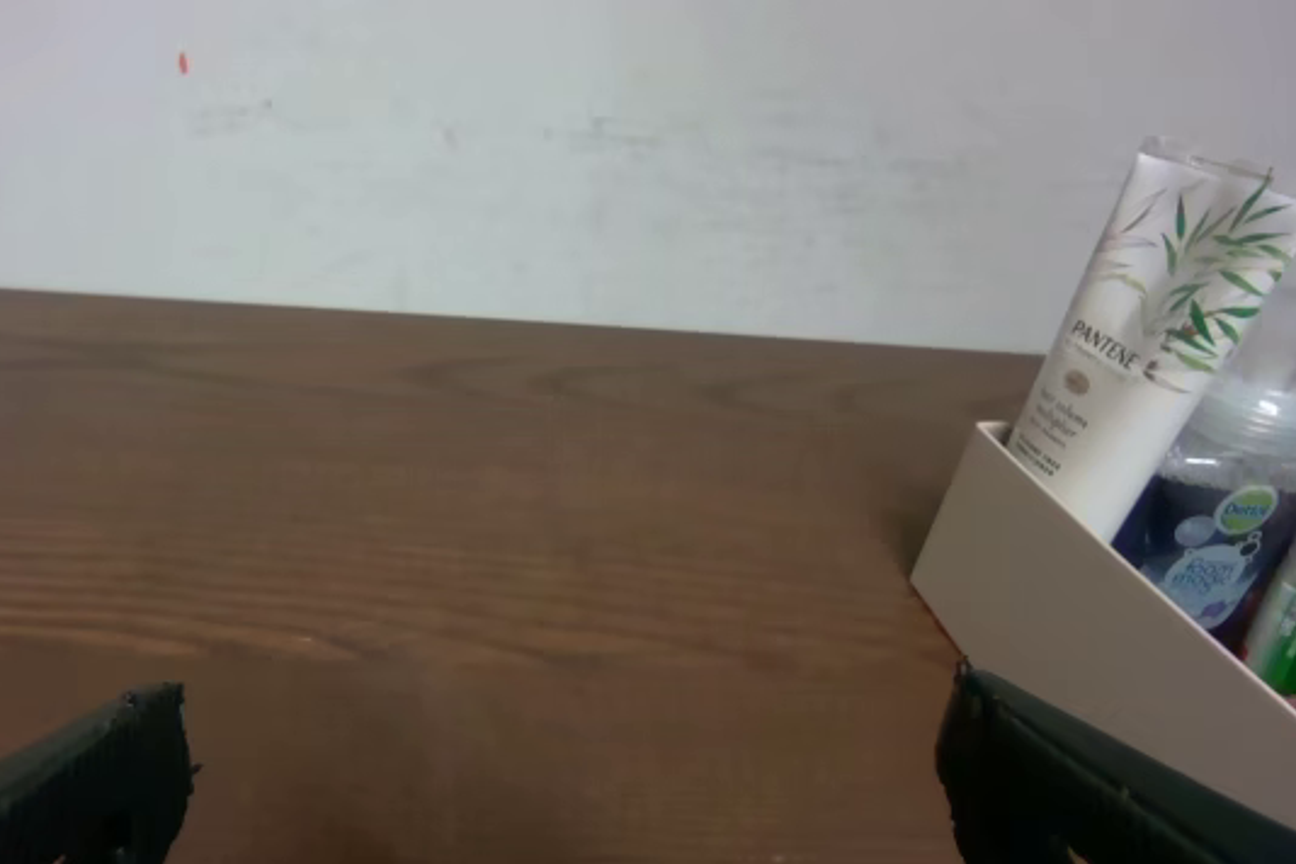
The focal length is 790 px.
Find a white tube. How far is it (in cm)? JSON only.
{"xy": [1204, 234], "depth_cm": 25.7}
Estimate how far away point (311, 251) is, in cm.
57.7
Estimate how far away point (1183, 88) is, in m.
0.55
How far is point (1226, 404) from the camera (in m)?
0.30
